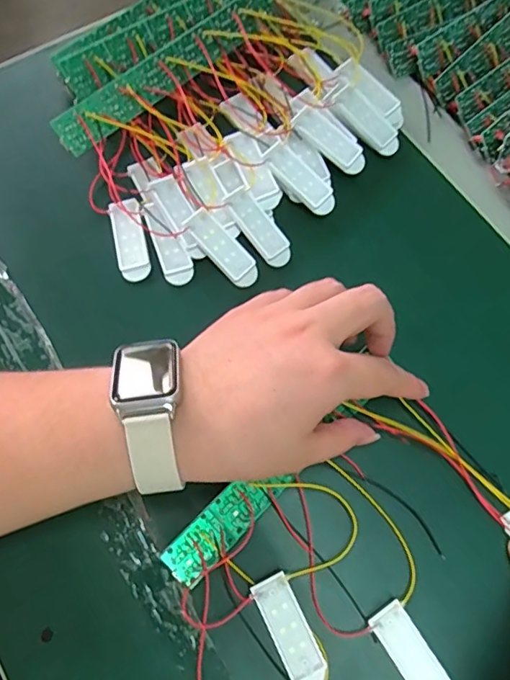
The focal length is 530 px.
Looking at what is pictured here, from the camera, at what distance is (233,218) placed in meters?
0.358

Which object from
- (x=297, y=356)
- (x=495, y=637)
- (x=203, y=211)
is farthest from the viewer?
(x=203, y=211)

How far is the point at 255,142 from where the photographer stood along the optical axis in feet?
1.213

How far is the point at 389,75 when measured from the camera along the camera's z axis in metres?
0.419

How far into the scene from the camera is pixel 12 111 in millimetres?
381

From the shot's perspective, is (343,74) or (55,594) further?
(343,74)

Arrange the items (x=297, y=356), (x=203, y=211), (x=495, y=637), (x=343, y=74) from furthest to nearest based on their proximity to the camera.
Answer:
(x=343, y=74), (x=203, y=211), (x=495, y=637), (x=297, y=356)

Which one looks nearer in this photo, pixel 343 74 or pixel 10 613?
pixel 10 613

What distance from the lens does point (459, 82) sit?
0.408 metres

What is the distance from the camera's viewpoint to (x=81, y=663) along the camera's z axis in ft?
0.912

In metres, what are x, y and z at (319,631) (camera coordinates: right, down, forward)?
(0.034, 0.155, 0.285)

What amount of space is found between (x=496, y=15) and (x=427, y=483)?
36.4 cm

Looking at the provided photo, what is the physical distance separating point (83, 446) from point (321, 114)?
0.280m

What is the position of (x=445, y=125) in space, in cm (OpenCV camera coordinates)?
(14.5, -16.3, 40.7)

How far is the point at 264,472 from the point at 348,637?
0.103 metres

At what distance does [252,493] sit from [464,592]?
5.02 inches

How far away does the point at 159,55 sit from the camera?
0.372 meters

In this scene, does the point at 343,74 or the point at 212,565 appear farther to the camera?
the point at 343,74

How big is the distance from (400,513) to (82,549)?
180mm

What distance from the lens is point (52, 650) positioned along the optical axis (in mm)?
280

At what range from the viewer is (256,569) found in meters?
0.291

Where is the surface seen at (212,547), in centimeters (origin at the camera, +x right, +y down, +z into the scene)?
(-2.3, 11.2, 28.9)

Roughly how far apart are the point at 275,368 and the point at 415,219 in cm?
19.7
